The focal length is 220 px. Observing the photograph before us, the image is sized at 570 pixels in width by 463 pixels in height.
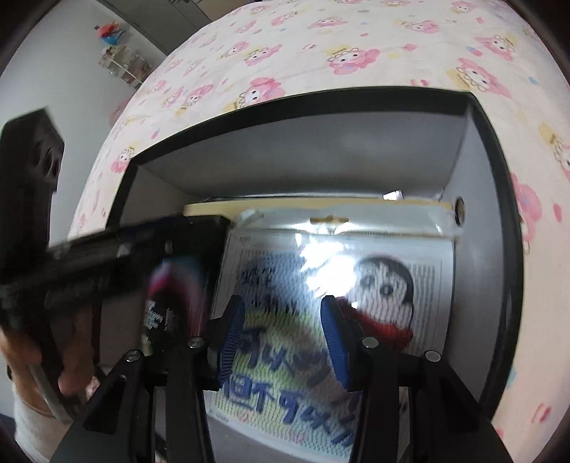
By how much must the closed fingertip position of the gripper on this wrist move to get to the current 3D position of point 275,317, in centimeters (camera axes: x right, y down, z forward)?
(-0.6, 1.4, 1.4)

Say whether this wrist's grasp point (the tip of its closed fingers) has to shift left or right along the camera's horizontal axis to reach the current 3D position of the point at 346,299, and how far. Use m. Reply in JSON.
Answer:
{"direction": "right", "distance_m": 0.038}

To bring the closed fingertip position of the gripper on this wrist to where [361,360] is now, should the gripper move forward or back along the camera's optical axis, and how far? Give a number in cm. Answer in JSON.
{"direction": "back", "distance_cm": 6.3}

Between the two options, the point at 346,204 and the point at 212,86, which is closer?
the point at 346,204

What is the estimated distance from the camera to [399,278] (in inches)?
4.49

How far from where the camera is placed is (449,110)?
73mm

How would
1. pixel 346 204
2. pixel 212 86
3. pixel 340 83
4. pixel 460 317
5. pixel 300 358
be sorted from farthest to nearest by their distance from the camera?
pixel 212 86, pixel 340 83, pixel 346 204, pixel 300 358, pixel 460 317

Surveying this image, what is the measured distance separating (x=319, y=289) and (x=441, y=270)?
3.11 inches

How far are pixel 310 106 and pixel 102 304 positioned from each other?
0.252m

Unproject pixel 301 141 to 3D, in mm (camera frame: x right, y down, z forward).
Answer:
(13, -68, 135)

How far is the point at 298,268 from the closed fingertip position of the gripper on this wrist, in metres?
0.028

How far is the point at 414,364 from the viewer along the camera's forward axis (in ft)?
0.200

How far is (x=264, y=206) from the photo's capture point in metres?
0.183

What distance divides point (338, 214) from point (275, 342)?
0.100 m

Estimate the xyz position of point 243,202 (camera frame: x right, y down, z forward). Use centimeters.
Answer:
(-3.5, -3.8, 19.7)

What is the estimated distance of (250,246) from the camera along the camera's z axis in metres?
0.168

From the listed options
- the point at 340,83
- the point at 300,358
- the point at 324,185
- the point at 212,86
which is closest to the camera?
the point at 300,358

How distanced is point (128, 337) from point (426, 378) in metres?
0.270

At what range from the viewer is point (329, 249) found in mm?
140

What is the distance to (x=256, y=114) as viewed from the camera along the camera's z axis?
0.119 m

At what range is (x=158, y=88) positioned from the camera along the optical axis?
0.512 m

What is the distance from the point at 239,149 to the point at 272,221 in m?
0.062

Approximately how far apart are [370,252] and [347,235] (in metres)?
0.020

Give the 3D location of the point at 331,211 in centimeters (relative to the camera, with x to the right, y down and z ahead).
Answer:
(3.6, -2.4, 15.6)

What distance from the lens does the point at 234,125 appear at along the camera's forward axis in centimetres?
13.2

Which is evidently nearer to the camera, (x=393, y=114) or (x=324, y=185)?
(x=393, y=114)

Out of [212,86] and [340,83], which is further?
[212,86]
